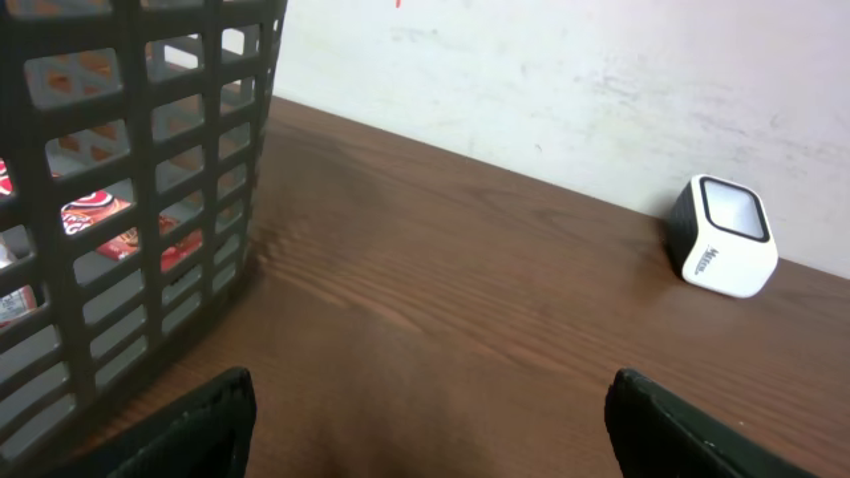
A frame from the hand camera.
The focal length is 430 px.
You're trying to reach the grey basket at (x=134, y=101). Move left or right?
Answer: I'd say left.
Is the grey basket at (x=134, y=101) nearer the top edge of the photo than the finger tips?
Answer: Yes.
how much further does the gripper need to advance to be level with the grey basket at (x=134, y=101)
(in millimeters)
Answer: Around 71 millimeters forward.
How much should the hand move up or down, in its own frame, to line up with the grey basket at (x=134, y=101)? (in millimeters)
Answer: Move the gripper 52 millimeters up.
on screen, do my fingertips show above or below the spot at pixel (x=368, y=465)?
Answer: The fingertips appear above the spot at pixel (x=368, y=465) in the photo.
